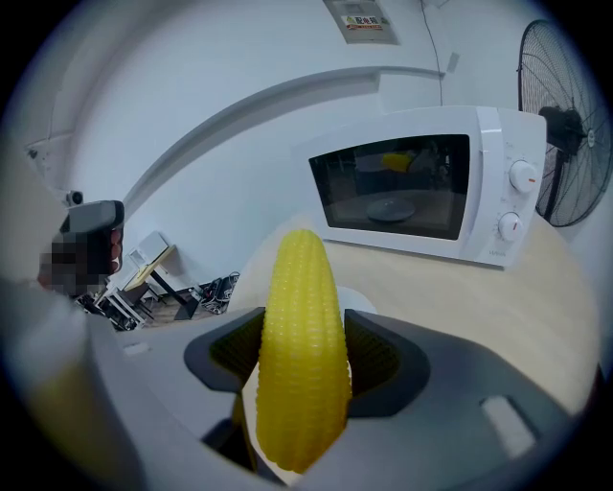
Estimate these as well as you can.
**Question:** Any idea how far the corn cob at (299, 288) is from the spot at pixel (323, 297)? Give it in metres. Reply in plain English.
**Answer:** Straight-line distance, the corn cob at (299, 288) to the spot at pixel (323, 297): 0.016 m.

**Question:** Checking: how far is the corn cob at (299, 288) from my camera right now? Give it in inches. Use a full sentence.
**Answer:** From the viewpoint of this photo, the corn cob at (299, 288) is 3.4 in away.

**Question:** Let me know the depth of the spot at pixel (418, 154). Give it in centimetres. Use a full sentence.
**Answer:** From the lens, the spot at pixel (418, 154) is about 15.7 cm away.

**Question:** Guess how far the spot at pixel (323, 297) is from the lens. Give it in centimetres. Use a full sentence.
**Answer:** From the lens, the spot at pixel (323, 297) is about 8.3 cm away.

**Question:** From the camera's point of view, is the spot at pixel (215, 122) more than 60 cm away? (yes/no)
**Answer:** yes

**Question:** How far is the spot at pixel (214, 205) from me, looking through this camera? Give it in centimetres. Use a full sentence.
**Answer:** The spot at pixel (214, 205) sits 117.2 cm from the camera.

